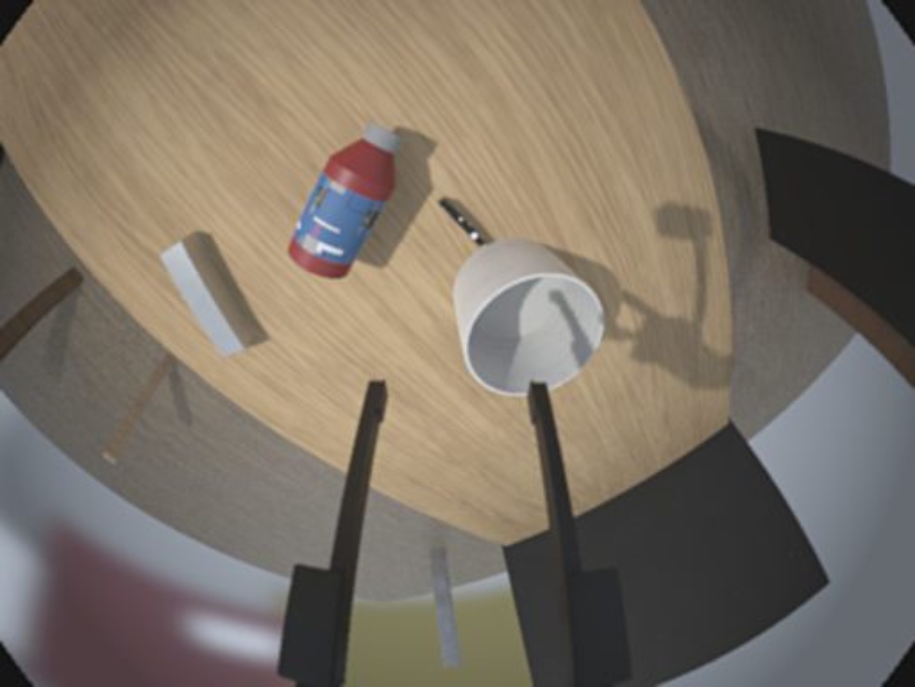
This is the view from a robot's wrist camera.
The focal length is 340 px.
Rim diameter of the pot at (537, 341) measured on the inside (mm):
114 millimetres
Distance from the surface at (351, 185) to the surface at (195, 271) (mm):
176 millimetres
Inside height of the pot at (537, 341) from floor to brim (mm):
81 millimetres
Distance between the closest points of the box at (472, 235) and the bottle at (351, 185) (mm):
39 millimetres
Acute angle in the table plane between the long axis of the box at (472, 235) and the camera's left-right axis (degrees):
49°
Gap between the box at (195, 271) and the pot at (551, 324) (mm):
217 millimetres
